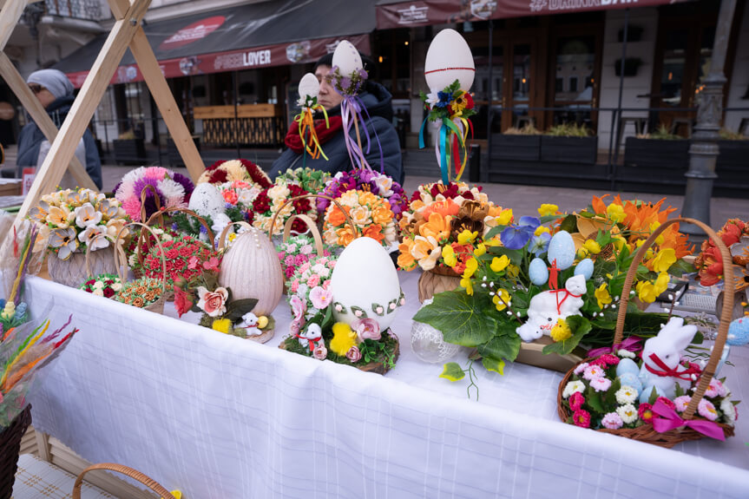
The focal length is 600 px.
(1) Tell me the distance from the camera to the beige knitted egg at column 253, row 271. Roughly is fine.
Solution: 107 cm
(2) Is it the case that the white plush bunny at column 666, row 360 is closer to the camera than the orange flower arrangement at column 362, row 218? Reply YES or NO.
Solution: YES
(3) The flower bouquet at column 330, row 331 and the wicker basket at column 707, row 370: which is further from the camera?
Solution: the flower bouquet
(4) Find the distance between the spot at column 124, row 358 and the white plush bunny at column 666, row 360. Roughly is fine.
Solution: 88 cm
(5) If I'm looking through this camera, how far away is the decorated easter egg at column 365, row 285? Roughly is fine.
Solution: 95 cm
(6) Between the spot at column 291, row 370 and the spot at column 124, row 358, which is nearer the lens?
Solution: the spot at column 291, row 370
